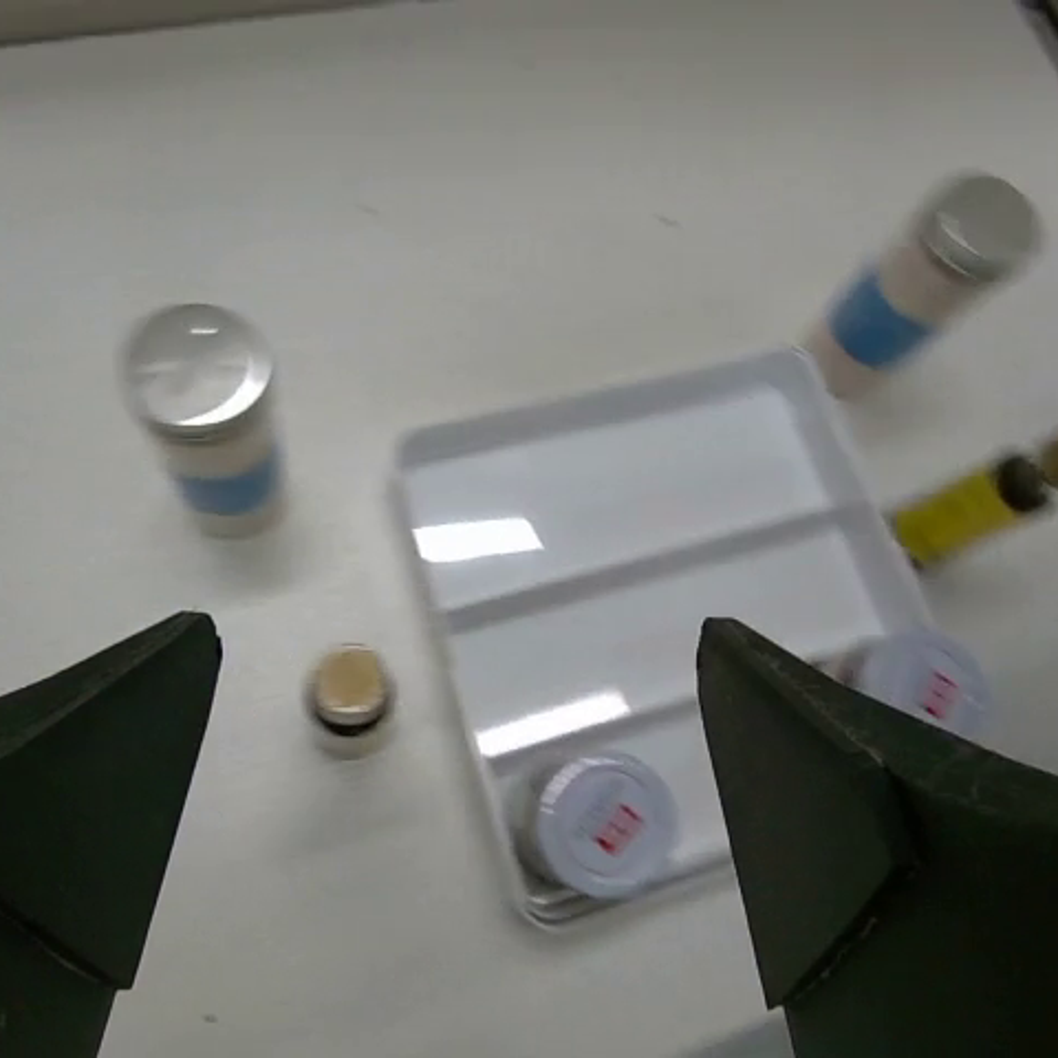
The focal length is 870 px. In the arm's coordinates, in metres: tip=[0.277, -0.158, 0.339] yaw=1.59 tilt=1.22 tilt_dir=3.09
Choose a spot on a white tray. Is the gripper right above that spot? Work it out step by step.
White tray: at (580, 527)
Spot straight below the gripper: (365, 767)
Error right in the image ≈ 0.119 m
Error up in the image ≈ 0.138 m
Image right, in the arm's axes = (cos(yaw), sin(yaw)) = (cos(1.59), sin(1.59)) = (-0.019, 1.000)
Image up, in the arm's axes = (-sin(yaw), cos(yaw)) = (-1.000, -0.019)
Move = error right × image right + error up × image up = 0.119 × (-0.019, 1.000) + 0.138 × (-1.000, -0.019) = (-0.140, 0.116) m
New position = tip + move = (0.277, -0.158) + (-0.140, 0.116) = (0.137, -0.042) m
Distance to move = √((-0.140)² + 0.116²) = 0.182 m
Lined up (within 0.02 m)? 0.182 ≥ 0.02, so no
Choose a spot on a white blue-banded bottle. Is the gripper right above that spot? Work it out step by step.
White blue-banded bottle: at (973, 236)
Spot straight below the gripper: (365, 767)
Error right in the image ≈ 0.286 m
Error up in the image ≈ 0.253 m
Image right, in the arm's axes = (cos(yaw), sin(yaw)) = (cos(1.59), sin(1.59)) = (-0.019, 1.000)
Image up, in the arm's axes = (-sin(yaw), cos(yaw)) = (-1.000, -0.019)
Move = error right × image right + error up × image up = 0.286 × (-0.019, 1.000) + 0.253 × (-1.000, -0.019) = (-0.258, 0.281) m
New position = tip + move = (0.277, -0.158) + (-0.258, 0.281) = (0.019, 0.123) m
Distance to move = √((-0.258)² + 0.281²) = 0.381 m
Lined up (within 0.02 m)? 0.381 ≥ 0.02, so no
